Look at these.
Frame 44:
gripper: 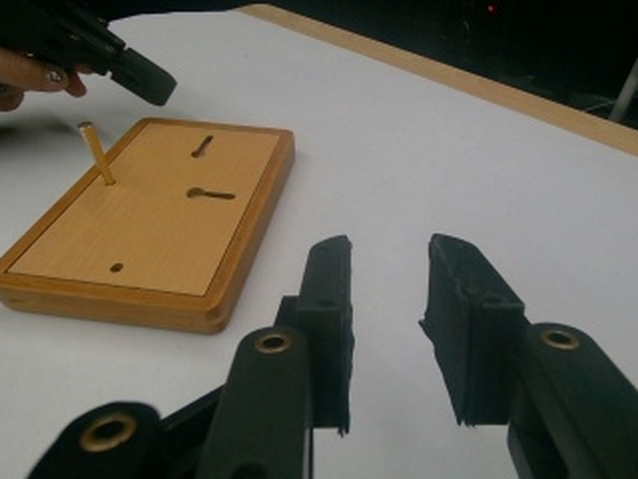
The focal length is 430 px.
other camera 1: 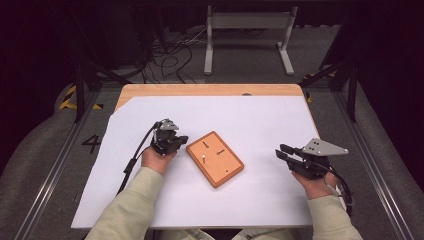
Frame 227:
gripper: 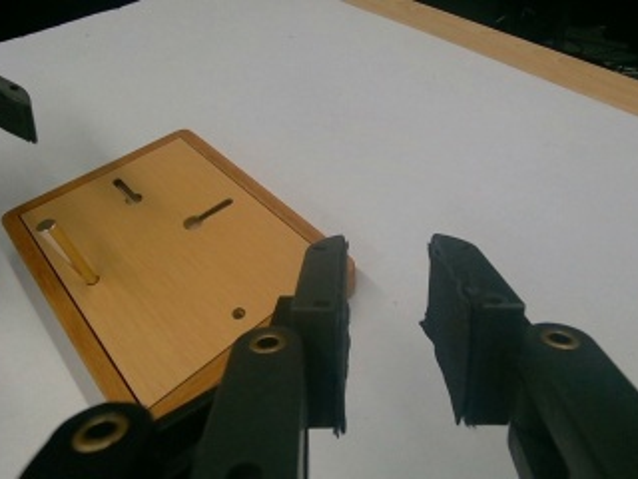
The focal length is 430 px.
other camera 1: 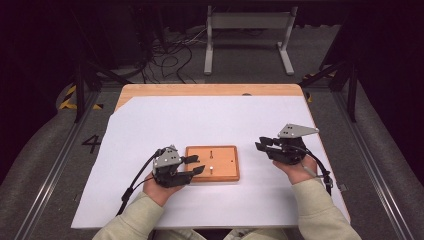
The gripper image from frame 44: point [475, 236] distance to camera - 27.0 centimeters
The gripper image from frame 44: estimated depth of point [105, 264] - 23.0 centimeters
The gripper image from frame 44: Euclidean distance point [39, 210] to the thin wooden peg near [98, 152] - 6.8 centimeters
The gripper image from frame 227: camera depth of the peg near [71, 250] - 20.5 centimeters
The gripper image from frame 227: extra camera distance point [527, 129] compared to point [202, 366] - 12.3 centimeters
